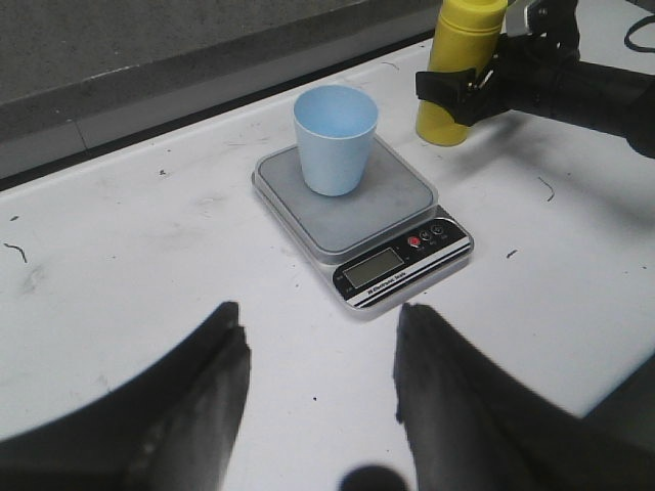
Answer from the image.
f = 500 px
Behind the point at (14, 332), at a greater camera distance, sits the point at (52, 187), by 10.9cm.
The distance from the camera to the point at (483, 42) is 49.1cm.
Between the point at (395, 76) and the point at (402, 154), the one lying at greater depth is the point at (395, 76).
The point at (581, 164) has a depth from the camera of 58.1cm.
